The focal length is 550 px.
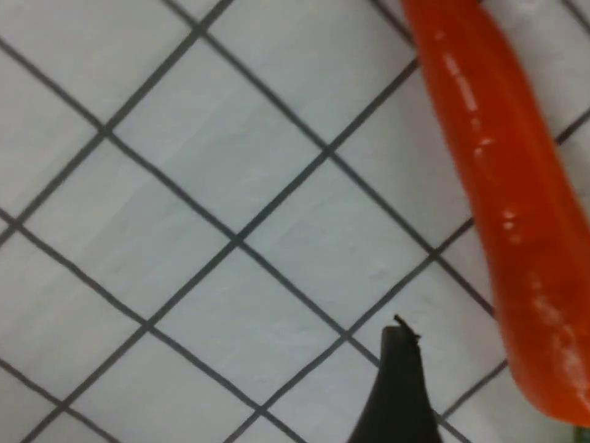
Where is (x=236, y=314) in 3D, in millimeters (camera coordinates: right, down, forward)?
(-18, 29, 172)

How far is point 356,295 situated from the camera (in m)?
0.172

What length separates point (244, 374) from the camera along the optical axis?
17.8 centimetres

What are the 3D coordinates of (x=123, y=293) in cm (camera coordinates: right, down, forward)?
(-5.0, 2.1, 16.8)

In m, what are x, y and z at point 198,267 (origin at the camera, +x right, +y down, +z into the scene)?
(-0.028, 0.014, 0.167)

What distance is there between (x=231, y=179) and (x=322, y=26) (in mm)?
49

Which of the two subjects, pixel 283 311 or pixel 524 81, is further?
pixel 283 311

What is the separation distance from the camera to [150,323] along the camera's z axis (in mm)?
171

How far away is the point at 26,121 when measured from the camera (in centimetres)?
15.4

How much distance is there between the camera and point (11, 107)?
0.502 feet

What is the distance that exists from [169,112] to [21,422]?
10.8 centimetres

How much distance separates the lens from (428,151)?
0.529 feet

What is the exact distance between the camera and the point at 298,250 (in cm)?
16.7

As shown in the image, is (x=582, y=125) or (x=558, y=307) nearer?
(x=558, y=307)

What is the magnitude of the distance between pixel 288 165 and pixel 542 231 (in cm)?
7.1

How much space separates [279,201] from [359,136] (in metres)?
0.030

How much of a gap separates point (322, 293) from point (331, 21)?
7.9 centimetres

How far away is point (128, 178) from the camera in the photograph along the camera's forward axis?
0.159 meters

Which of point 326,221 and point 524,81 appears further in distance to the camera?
point 326,221

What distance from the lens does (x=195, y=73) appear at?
153 millimetres

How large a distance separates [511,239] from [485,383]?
6.6 cm
